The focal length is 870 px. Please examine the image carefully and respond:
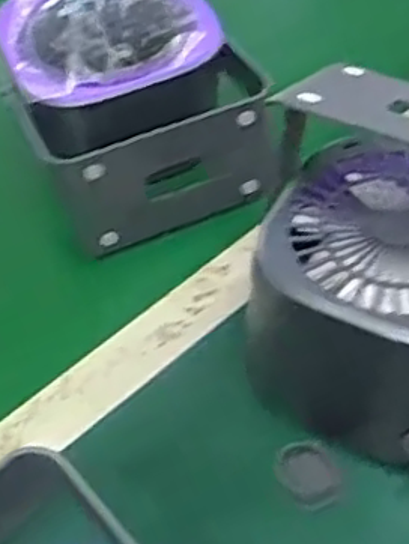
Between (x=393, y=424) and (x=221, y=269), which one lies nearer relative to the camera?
(x=393, y=424)

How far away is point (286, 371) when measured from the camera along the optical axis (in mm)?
477

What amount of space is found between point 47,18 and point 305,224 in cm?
25.9

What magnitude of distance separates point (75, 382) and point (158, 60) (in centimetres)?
21.2

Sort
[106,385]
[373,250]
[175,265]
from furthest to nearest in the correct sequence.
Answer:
[175,265] → [106,385] → [373,250]

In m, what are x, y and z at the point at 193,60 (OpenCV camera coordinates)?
(-0.007, -0.137, 0.559)

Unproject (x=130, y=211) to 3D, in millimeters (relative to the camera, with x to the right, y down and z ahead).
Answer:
(-49, -40, 568)

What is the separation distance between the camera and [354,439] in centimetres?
47.3

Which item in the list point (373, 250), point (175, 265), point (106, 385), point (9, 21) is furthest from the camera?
point (175, 265)

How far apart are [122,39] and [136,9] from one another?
0.029 metres

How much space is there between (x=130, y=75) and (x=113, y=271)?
1.121 ft

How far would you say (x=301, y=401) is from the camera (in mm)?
478

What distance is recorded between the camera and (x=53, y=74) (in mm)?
550

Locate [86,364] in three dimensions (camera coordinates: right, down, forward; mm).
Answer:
(-69, 54, 513)

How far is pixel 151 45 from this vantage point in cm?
57.0

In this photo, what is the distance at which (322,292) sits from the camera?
1.376ft

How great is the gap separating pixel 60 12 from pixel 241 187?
175 mm

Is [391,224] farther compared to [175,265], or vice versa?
[175,265]

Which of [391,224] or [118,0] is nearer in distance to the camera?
[391,224]

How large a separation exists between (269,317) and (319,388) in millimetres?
46

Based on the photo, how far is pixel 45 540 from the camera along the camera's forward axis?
0.449 m

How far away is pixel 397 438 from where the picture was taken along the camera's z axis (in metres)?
0.463

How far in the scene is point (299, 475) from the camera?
1.505ft
